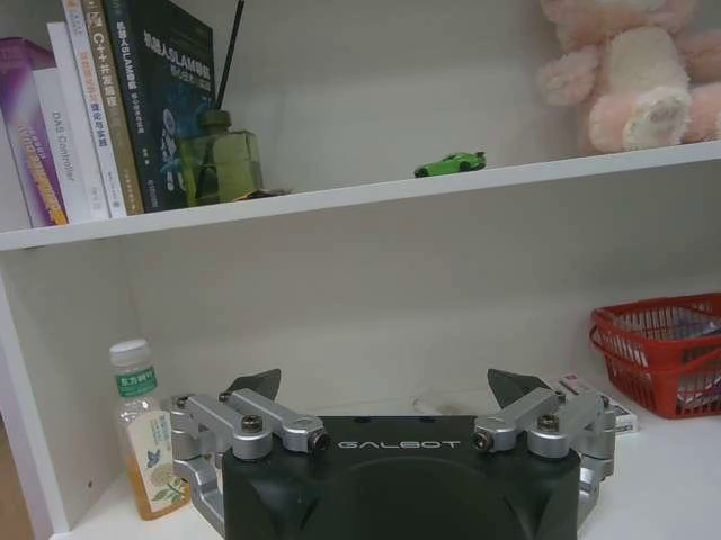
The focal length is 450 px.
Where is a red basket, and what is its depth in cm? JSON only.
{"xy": [659, 345], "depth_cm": 54.4}
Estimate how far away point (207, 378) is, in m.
0.73
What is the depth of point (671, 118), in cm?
45.1
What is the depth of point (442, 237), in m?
0.69
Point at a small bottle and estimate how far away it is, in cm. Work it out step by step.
Position in the image: (161, 492)
Edge pixels: (120, 343), (166, 513)
Span in pixels = sqrt((166 - 120)^2 + (513 - 343)^2) = 176 px
Real span: about 20.7 cm
Distance = focal length * real span / span in pixels = 450 * 20.7 / 176 = 52.9 cm
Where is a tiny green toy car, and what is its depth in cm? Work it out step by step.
Position in the image: (462, 162)
Edge pixels: (418, 168), (484, 159)
Span in pixels = sqrt((484 - 418)^2 + (168 - 159)^2) = 67 px
Real span: about 7.4 cm
Distance = focal length * real span / span in pixels = 450 * 7.4 / 67 = 49.7 cm
